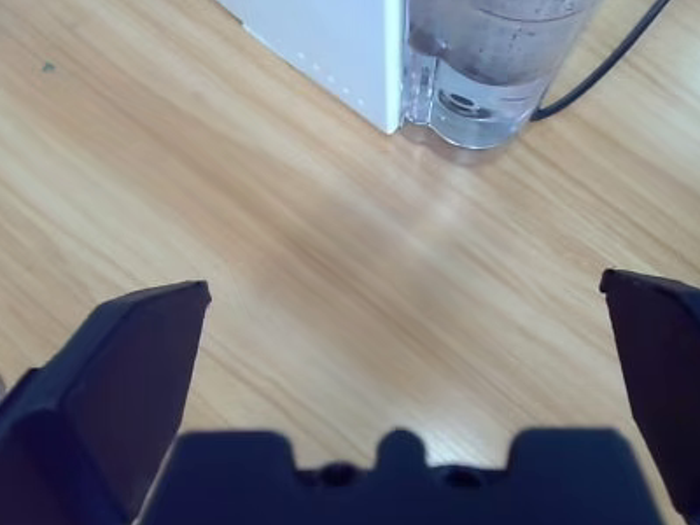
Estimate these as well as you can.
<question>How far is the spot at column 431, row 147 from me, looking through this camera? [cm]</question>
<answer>roughly 34.5 cm</answer>
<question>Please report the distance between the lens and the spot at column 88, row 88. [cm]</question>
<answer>roughly 37.3 cm</answer>
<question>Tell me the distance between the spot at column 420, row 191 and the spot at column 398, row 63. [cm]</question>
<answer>roughly 8.9 cm</answer>
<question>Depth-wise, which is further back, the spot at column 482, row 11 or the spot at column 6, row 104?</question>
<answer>the spot at column 6, row 104</answer>
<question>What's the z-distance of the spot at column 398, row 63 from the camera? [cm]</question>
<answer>roughly 27.2 cm</answer>
